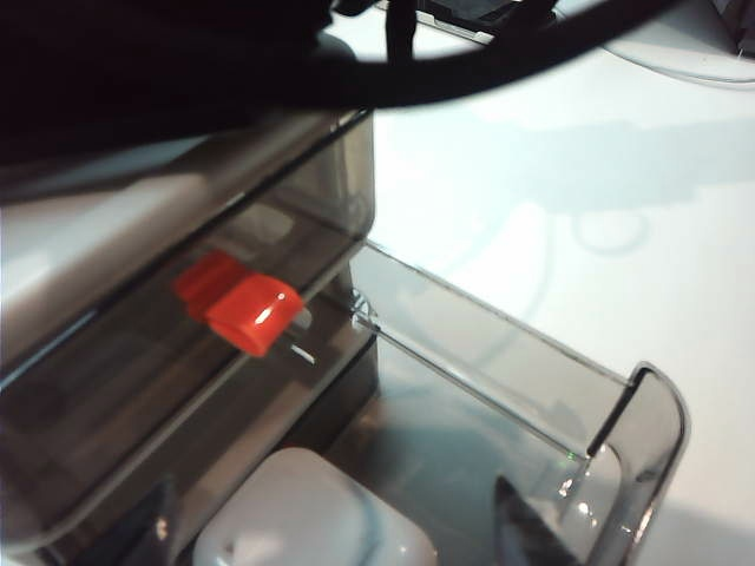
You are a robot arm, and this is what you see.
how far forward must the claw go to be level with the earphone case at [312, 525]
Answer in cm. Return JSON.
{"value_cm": 2.6}
